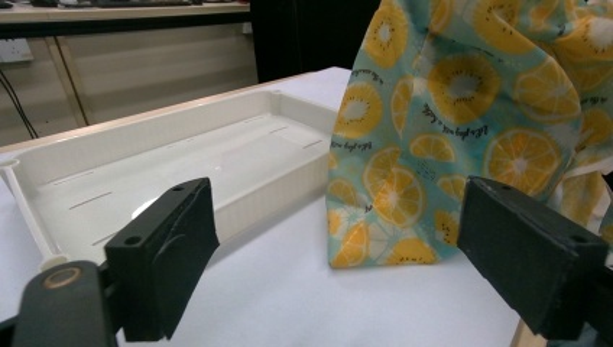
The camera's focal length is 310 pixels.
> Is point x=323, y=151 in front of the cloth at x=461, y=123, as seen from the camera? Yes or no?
no
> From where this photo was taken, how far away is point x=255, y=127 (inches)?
17.0
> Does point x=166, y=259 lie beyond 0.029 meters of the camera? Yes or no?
yes
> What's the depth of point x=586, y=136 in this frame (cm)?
19.2
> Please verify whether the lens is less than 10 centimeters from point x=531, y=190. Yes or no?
no
